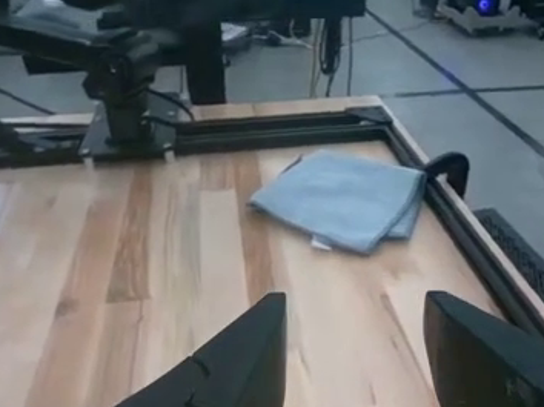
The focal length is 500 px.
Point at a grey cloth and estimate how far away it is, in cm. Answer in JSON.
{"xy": [344, 197], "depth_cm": 58.9}
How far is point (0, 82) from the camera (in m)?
3.141
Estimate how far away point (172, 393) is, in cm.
6.3
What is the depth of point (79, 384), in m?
0.389
